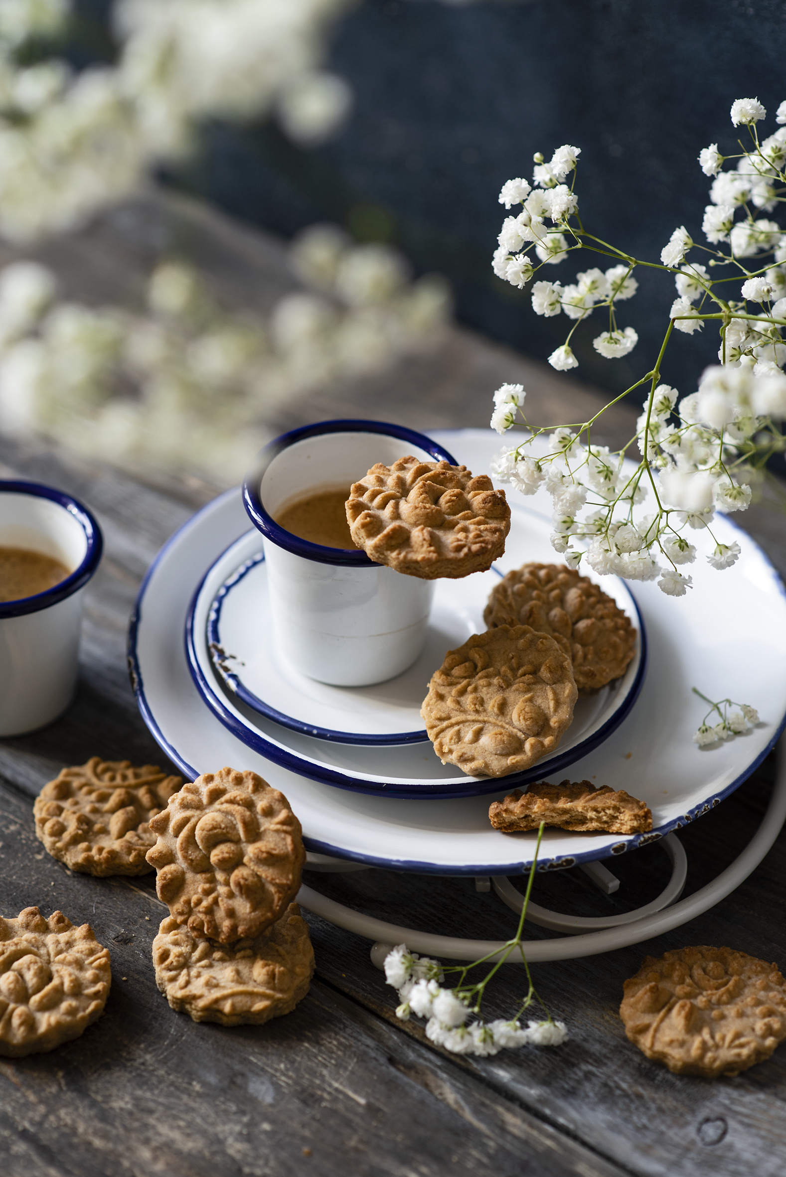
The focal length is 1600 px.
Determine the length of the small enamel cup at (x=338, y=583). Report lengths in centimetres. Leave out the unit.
9.2

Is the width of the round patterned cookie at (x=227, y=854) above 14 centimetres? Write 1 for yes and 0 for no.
0

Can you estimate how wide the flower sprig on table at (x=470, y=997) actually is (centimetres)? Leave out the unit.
5.6

